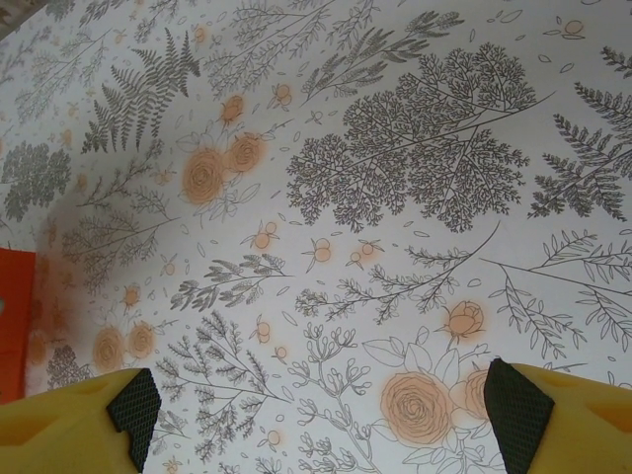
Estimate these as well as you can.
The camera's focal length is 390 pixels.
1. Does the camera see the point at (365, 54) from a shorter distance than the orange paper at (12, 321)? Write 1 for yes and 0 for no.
1
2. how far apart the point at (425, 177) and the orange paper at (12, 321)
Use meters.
Around 0.405 m.
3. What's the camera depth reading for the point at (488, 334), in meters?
Its depth is about 0.200 m.
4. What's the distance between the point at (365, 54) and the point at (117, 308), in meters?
About 0.283 m apart.
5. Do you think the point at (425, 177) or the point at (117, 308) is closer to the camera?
The point at (425, 177) is in front.
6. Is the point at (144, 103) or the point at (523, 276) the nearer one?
The point at (523, 276) is closer.
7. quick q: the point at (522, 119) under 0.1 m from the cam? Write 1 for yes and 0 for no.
0
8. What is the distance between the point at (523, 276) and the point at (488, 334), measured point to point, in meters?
Estimated: 0.035 m.
